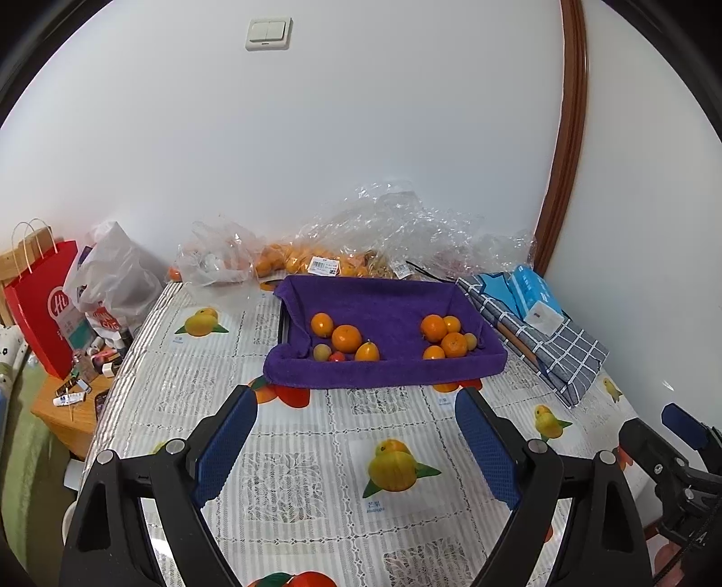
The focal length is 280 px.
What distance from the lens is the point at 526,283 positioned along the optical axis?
49.4 centimetres

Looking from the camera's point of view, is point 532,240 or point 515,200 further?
point 532,240

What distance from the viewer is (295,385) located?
0.32 meters

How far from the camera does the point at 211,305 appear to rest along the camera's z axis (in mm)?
424

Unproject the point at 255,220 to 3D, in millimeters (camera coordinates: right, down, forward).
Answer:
(-220, -202, 554)

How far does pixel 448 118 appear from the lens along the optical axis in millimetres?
488

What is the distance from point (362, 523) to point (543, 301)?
18.52 inches

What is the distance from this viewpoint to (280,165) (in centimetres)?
50.0

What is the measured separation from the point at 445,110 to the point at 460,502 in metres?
0.70

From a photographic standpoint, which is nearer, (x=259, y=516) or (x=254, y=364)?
(x=259, y=516)

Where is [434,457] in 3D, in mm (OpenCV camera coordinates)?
(86, 158, 267)

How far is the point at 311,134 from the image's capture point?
47.5 cm

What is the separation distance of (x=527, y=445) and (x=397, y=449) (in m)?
0.23

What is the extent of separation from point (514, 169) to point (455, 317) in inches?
18.34

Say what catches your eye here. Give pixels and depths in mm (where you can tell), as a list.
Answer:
- red paper bag [45, 307]
- purple towel [384, 370]: 331 mm
- folded checked cloth [541, 342]: 385 mm

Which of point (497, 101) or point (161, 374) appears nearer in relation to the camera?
point (161, 374)

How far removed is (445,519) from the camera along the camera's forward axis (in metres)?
0.21

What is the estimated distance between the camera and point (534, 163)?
0.57 meters
